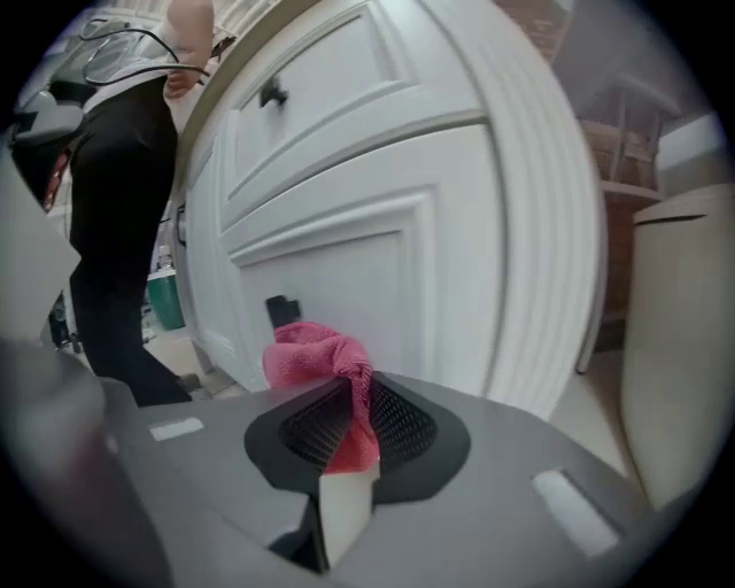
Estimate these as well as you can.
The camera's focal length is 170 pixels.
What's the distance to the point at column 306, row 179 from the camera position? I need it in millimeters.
116
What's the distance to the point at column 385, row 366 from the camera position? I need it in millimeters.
120
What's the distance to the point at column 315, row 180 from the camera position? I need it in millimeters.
109
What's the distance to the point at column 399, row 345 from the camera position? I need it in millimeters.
111
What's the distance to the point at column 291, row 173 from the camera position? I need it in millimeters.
119
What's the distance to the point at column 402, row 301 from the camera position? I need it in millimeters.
104
